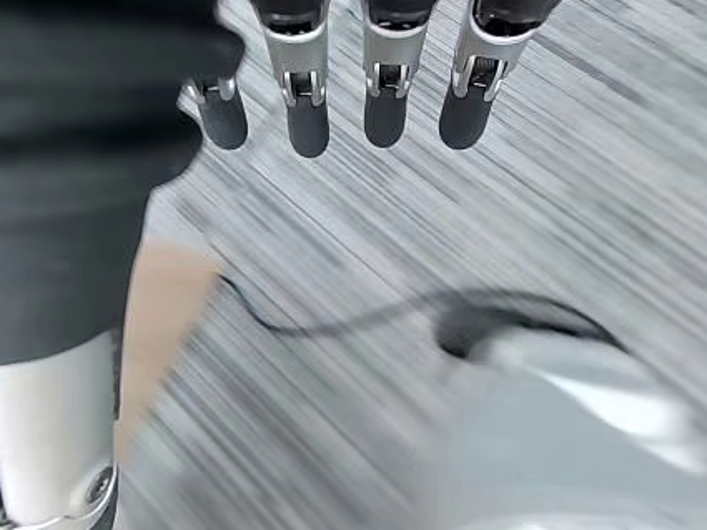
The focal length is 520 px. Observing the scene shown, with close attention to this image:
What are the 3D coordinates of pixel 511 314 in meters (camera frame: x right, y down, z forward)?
(0.173, 0.055, 0.608)

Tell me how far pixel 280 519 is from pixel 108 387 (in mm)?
628

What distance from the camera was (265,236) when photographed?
0.664m

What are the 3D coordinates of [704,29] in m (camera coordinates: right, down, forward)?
(0.374, -0.255, 0.607)

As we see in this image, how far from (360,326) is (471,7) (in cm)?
53.2

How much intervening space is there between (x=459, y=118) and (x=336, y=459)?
54.1 centimetres

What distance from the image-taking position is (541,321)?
0.602 metres

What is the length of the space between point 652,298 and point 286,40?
0.566m

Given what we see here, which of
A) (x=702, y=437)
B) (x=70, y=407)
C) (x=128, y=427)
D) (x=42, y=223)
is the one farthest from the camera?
(x=128, y=427)

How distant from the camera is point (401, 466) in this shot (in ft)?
2.023

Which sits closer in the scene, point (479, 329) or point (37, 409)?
point (37, 409)

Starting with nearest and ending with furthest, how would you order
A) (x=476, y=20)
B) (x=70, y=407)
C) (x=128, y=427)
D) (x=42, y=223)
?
(x=42, y=223) < (x=70, y=407) < (x=476, y=20) < (x=128, y=427)

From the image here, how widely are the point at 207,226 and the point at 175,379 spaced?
0.687 ft

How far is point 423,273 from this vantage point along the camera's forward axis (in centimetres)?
62.7

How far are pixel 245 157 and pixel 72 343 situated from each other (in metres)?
0.636

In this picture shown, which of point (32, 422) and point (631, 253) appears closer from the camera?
point (32, 422)

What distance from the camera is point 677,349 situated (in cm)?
58.2

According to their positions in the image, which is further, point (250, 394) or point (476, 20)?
point (250, 394)

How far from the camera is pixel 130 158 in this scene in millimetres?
58

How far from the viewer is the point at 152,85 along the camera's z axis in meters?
0.058

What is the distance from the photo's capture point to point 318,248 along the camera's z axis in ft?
2.134

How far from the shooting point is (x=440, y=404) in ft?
2.014

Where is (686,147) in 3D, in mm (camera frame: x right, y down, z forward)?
(347, -125, 598)
